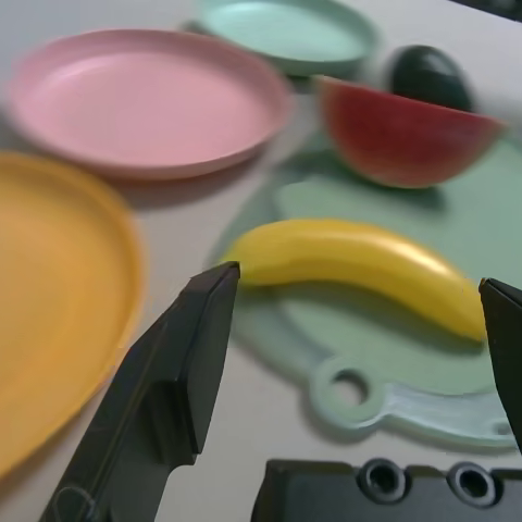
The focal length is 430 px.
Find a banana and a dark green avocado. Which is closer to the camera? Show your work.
Banana: at (294, 250), depth ≈ 23.5 cm
Dark green avocado: at (426, 76), depth ≈ 37.0 cm
Depths: 23.5 < 37.0
Closer to the camera: banana
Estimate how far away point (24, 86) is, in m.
0.309
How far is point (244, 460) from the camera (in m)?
0.191
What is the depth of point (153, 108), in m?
0.347
